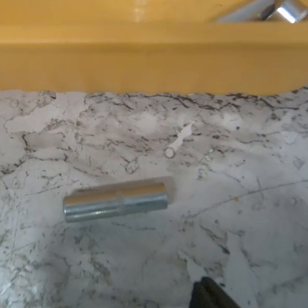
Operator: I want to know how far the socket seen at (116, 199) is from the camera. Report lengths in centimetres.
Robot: 12.1cm
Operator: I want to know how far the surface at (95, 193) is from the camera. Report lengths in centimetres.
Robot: 12.2cm
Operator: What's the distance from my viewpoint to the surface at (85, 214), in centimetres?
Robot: 11.9cm
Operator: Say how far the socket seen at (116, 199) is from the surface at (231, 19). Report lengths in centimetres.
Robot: 10.0cm
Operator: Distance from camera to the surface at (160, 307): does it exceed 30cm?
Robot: No
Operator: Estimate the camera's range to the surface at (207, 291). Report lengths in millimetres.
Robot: 100mm
